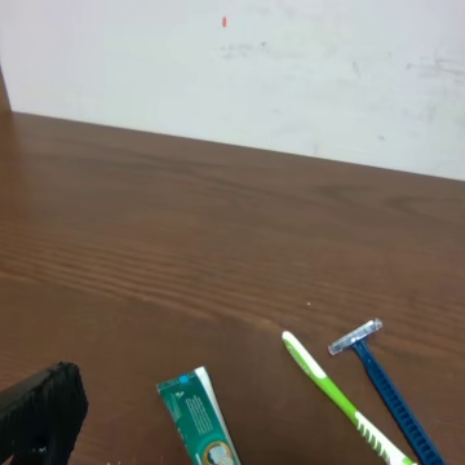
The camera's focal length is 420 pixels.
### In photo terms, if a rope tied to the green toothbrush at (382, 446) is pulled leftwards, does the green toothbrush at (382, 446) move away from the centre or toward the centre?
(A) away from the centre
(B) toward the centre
B

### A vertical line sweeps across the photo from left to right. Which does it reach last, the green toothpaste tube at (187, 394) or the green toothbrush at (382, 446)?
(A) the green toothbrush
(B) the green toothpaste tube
A

